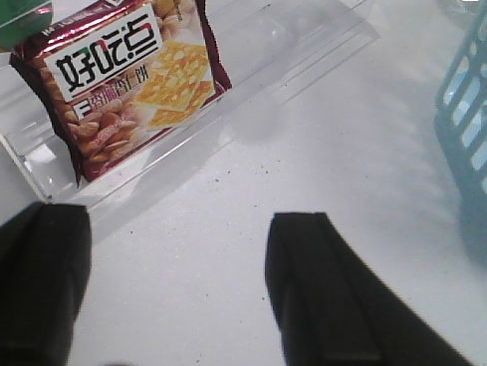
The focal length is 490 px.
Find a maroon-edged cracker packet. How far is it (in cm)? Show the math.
Pixel: (122, 73)
Opposite edges: (49, 115), (208, 25)
Size in the image = sqrt((208 - 49)**2 + (115 - 25)**2) = 183 px
True size ~ 13.5 cm
Distance = focal length * true size / size in the image = 490 * 13.5 / 183 = 36.1 cm
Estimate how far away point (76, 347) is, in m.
0.326
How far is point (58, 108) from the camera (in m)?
0.325
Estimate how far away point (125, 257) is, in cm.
35.7
